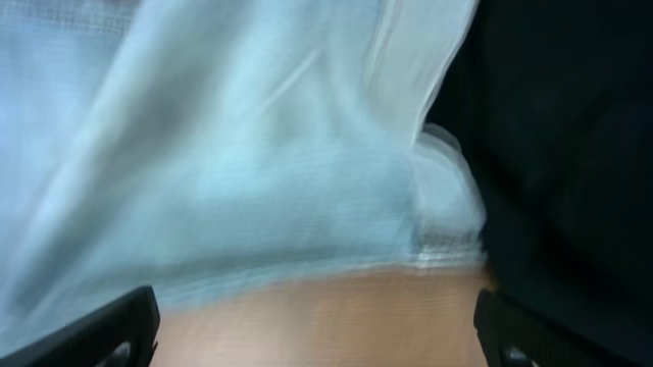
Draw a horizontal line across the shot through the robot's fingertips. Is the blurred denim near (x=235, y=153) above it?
Yes
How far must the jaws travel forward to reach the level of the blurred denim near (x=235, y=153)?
About 12.2 centimeters
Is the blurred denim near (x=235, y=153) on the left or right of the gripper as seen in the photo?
Left
